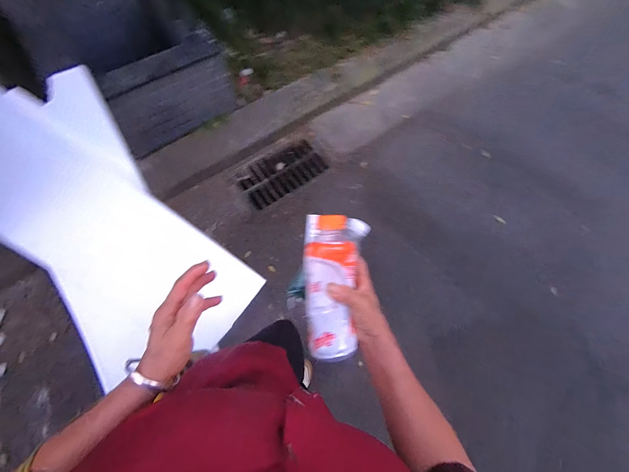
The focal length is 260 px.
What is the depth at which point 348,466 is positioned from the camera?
22.0 cm

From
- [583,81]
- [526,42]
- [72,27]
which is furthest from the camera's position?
[526,42]

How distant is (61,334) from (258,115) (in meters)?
1.34

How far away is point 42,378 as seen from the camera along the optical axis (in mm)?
1066

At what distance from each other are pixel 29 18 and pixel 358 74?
1426mm

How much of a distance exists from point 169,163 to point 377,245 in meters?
1.12

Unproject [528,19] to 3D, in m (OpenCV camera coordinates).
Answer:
(1.421, -1.439, 1.761)

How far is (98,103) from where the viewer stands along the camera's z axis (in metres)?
0.99

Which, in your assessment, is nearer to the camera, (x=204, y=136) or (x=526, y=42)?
(x=204, y=136)

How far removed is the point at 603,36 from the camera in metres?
1.46

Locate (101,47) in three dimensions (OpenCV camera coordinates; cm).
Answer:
(-92.1, -81.8, 114.7)

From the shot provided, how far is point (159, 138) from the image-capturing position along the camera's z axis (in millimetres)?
1208

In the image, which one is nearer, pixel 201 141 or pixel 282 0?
pixel 201 141

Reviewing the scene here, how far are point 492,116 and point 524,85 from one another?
12.14 inches

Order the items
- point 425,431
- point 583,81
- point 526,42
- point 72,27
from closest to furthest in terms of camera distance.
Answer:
1. point 425,431
2. point 72,27
3. point 583,81
4. point 526,42

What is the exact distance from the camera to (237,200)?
136.3cm

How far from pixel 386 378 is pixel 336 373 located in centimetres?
96.2

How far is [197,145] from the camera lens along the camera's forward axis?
132.6cm

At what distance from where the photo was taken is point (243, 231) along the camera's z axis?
52.12 inches

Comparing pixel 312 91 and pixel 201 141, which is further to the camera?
pixel 312 91

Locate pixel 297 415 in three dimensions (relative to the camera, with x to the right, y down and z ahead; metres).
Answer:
(-0.017, 0.173, 0.255)

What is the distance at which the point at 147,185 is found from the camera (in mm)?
1222

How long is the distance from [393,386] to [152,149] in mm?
1349
